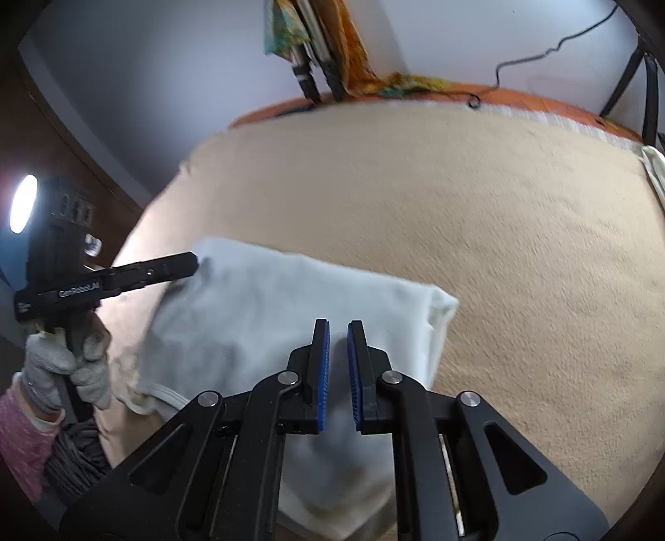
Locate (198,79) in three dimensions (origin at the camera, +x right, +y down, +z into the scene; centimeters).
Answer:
(-32.2, -43.0, 42.2)

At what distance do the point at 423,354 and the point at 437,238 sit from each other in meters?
0.082

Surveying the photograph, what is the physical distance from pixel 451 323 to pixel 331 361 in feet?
0.236

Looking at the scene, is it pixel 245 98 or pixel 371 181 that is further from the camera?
pixel 245 98

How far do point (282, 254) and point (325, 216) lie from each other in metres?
0.051

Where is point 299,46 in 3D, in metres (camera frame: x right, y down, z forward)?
(-0.050, -0.312, 0.269)

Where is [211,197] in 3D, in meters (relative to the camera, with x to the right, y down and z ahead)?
(-0.167, -0.089, 0.310)

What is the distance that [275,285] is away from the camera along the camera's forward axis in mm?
174

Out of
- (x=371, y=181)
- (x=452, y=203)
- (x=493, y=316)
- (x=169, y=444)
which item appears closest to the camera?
(x=169, y=444)

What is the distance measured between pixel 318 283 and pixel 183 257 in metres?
0.122

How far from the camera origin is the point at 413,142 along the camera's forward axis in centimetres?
22.5

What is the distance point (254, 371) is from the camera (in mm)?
141

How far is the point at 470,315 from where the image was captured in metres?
0.133

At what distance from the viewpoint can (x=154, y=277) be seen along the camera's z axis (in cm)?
15.8

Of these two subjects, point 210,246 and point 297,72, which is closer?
point 210,246

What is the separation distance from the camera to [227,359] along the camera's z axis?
0.153 m

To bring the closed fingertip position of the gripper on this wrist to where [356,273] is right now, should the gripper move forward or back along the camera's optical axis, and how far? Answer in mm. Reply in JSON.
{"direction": "forward", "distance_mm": 29}

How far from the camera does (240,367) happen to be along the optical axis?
14.6cm

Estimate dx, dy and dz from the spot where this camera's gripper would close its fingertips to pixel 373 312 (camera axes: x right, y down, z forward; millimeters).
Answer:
(21, -9, 10)

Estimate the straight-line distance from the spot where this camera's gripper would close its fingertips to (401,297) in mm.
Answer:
41

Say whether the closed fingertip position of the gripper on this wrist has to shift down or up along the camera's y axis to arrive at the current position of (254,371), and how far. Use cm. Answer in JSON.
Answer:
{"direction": "down", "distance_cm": 3.0}

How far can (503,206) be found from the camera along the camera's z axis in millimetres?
158

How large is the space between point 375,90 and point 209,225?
0.970 ft

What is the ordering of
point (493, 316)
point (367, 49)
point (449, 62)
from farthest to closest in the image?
point (367, 49) > point (449, 62) > point (493, 316)

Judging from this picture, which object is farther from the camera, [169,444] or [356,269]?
[356,269]

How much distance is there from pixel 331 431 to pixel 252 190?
0.253m

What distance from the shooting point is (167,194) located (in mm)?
401
